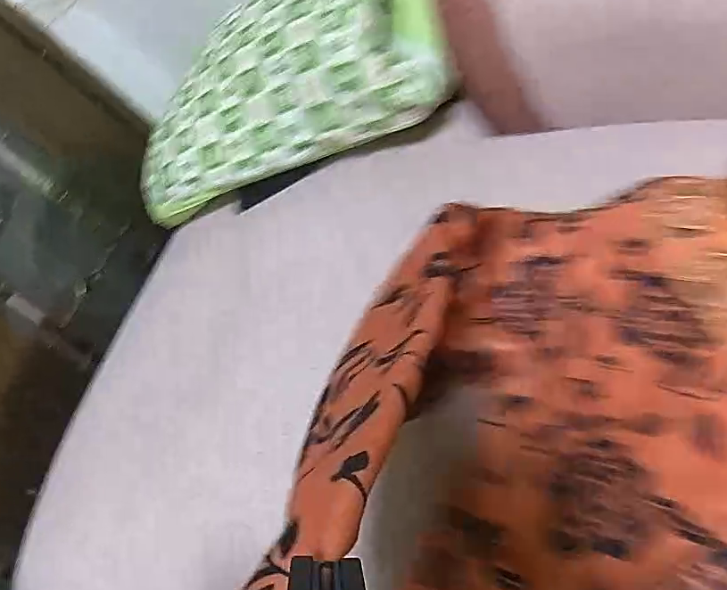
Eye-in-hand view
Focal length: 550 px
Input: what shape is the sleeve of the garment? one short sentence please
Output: it's a long, narrow tube that slants down and to the left.
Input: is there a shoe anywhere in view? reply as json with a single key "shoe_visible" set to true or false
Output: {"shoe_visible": false}
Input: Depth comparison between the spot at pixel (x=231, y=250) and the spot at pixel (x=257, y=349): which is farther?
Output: The spot at pixel (x=231, y=250) sits farther back.
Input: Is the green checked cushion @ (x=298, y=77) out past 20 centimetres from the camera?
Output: Yep.
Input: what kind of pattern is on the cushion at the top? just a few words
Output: green and white checks
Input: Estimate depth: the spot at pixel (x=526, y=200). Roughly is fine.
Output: Looks like 46 centimetres.
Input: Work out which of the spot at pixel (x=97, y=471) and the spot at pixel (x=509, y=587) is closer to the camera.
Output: Looks like the spot at pixel (x=509, y=587).
